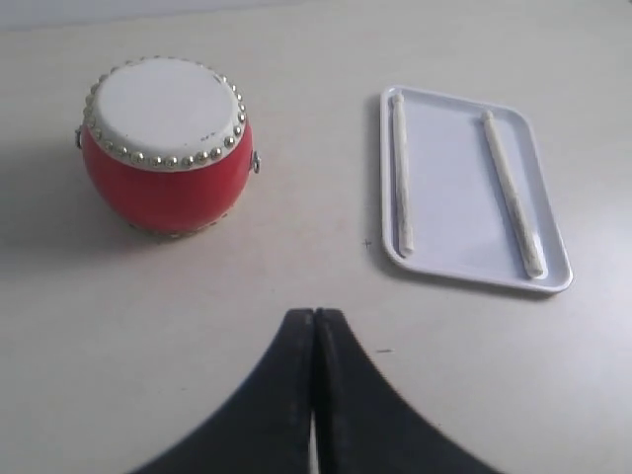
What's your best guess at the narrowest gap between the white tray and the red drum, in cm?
13.1

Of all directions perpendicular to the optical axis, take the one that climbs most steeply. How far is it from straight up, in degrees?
55

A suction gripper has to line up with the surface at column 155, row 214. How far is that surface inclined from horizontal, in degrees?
89

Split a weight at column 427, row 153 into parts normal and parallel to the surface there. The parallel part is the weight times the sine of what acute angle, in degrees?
0

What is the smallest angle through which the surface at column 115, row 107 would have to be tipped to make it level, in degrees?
0

